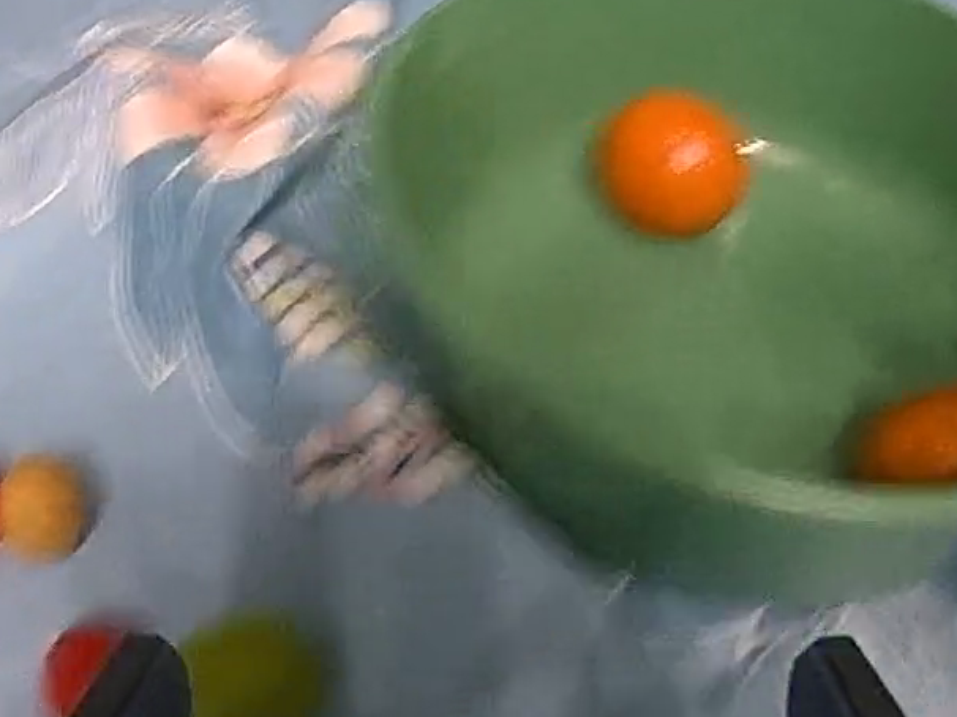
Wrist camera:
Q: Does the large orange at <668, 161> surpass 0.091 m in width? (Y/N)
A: N
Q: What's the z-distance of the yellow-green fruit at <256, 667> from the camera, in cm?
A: approx. 18.9 cm
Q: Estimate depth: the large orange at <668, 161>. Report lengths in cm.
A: approx. 27.7 cm
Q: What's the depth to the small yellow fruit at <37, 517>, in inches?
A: approx. 8.5 in
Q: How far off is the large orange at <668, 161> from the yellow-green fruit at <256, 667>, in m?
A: approx. 0.182 m
